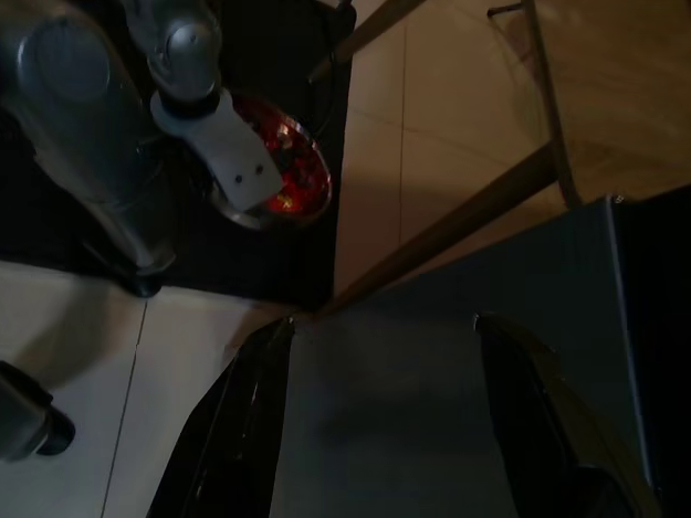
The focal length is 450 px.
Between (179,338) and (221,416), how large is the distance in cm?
84.7

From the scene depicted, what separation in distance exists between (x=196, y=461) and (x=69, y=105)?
0.36 m

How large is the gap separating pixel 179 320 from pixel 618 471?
0.89 m

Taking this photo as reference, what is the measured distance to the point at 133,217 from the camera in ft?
1.69

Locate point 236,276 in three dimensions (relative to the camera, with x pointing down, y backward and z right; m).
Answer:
(0.036, -0.921, -0.224)

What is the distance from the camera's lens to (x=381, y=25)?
1.00m

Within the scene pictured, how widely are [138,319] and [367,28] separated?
81.0cm

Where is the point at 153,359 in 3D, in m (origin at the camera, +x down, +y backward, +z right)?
(0.185, -0.828, -0.354)

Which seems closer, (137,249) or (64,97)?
(64,97)

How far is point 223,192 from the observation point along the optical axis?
40.5cm

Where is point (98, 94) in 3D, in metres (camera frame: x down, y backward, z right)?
(-0.130, -0.351, -0.195)

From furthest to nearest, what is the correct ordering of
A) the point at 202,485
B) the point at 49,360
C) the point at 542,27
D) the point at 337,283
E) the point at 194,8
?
the point at 337,283 → the point at 49,360 → the point at 542,27 → the point at 194,8 → the point at 202,485

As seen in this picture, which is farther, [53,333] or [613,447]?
[53,333]

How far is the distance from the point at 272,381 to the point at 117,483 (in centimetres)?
81.4

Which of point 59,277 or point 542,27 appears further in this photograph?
point 59,277

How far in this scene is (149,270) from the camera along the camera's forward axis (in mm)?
674

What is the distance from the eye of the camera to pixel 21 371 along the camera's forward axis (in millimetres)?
726

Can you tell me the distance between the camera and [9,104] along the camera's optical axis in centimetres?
32.7

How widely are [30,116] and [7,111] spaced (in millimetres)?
20

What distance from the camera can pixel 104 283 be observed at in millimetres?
832

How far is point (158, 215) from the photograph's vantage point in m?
0.55

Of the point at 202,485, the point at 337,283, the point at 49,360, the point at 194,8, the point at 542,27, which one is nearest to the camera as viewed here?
the point at 202,485

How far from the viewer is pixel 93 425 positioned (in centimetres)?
75.3
